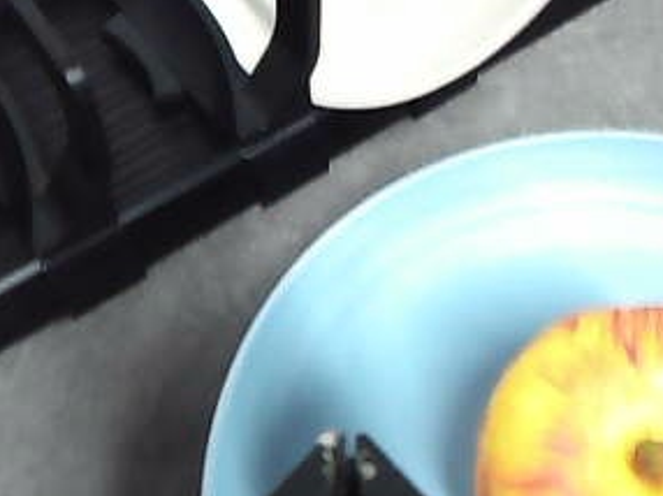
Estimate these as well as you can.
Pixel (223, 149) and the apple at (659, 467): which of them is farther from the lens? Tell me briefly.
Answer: I'd go with pixel (223, 149).
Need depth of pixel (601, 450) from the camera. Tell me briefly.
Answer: 221 millimeters from the camera.
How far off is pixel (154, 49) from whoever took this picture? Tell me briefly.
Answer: That's 319 millimeters.
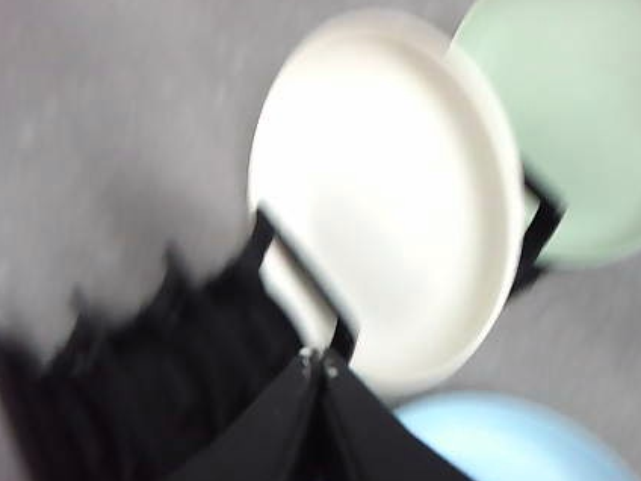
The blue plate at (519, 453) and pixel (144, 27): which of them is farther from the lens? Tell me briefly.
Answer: I'd go with pixel (144, 27).
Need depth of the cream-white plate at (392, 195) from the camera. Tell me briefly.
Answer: 397 millimeters from the camera.
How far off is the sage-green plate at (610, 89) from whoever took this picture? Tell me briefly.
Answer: That's 433 millimeters.
